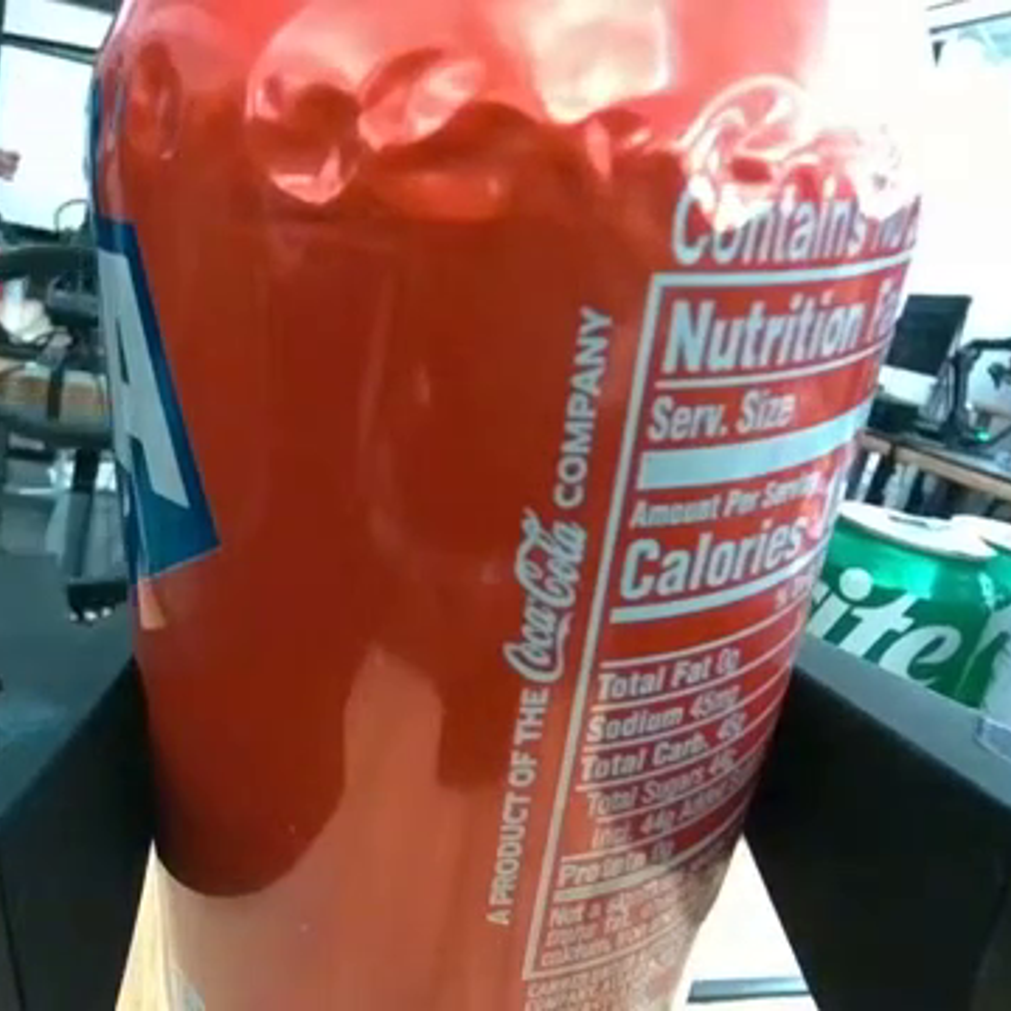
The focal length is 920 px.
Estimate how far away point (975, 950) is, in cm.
6.5
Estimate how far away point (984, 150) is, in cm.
363.4
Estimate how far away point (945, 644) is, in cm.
30.7
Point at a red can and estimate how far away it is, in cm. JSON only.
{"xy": [506, 228], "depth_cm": 5.4}
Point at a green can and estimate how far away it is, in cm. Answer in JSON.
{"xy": [905, 591], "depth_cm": 30.9}
